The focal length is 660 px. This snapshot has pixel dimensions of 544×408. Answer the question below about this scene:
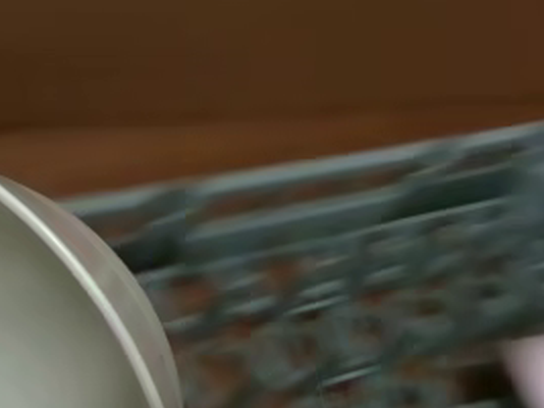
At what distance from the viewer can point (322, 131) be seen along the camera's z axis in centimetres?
57.2

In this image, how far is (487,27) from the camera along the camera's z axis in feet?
1.931

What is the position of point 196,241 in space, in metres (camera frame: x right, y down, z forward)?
(-0.047, 0.024, 0.406)

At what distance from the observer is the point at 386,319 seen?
1.480 ft

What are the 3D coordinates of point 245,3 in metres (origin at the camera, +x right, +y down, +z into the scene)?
(-0.020, -0.136, 0.465)

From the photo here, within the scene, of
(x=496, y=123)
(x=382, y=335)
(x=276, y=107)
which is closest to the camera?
(x=382, y=335)

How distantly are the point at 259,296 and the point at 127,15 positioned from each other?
0.663 ft

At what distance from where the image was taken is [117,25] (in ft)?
1.433

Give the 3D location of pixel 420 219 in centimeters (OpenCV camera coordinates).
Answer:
(10.3, 1.2, 48.9)

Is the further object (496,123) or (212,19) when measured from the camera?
(496,123)

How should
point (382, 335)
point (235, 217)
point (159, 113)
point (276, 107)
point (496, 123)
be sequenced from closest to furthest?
point (235, 217), point (382, 335), point (159, 113), point (276, 107), point (496, 123)

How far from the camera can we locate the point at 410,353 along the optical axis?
444 mm

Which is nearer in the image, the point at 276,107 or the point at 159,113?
the point at 159,113

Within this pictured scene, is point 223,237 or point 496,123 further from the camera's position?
point 496,123

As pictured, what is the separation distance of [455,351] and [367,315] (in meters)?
0.064

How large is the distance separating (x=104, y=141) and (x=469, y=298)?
28.4cm

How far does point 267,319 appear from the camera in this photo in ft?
1.390

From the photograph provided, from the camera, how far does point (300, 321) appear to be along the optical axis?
43.1cm

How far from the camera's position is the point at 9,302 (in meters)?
0.132

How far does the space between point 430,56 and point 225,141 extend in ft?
0.636

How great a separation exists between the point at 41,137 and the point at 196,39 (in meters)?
0.132

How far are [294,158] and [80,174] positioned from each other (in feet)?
0.571

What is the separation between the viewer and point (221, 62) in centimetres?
50.1
